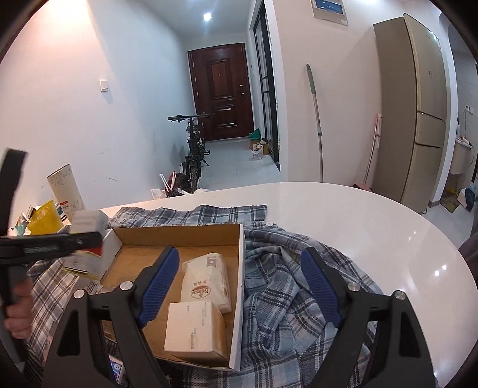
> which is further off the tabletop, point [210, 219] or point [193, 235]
Point [193, 235]
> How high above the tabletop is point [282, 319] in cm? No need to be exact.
Approximately 2 cm
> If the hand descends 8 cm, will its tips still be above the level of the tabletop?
Yes
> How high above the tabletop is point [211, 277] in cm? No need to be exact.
Approximately 4 cm
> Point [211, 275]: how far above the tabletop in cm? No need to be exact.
Approximately 4 cm
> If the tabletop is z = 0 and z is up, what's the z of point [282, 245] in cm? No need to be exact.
Approximately 3 cm
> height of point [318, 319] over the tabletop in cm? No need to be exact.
Approximately 2 cm
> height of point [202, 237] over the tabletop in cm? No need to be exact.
Approximately 3 cm
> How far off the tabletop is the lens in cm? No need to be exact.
Approximately 21 cm
